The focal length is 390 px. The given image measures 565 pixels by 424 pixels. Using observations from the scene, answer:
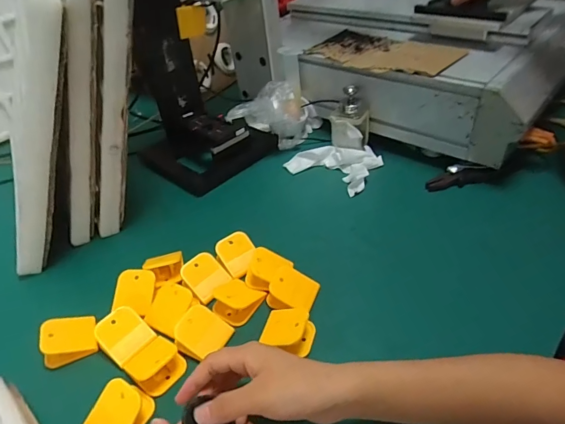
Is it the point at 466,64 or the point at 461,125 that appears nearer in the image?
the point at 461,125

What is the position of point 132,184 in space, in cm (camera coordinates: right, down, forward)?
(-25.3, -4.6, 65.7)

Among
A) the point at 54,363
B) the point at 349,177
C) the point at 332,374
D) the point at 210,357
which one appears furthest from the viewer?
the point at 349,177

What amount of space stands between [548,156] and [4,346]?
0.953 m

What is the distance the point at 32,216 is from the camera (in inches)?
19.80

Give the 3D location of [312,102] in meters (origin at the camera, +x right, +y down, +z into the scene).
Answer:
(0.059, -0.214, 0.756)

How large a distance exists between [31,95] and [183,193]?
26.8 centimetres

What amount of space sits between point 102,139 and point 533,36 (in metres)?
0.663

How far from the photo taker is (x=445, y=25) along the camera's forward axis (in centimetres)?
64.4

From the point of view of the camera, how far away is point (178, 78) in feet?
2.255

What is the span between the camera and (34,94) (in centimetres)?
42.0

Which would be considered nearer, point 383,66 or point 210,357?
point 210,357

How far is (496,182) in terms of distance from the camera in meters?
0.628

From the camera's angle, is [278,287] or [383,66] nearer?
[278,287]

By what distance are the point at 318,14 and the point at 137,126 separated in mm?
454

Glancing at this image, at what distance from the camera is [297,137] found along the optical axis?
0.711 m

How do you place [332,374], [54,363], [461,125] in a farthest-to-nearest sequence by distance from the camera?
[461,125] → [54,363] → [332,374]

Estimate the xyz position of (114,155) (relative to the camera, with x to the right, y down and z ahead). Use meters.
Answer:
(-0.223, -0.075, 0.517)

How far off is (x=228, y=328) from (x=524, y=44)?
59.6cm

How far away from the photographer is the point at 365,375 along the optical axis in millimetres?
286

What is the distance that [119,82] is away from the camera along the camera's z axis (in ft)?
1.533

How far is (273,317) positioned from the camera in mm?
441

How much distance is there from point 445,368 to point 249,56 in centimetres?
64.7
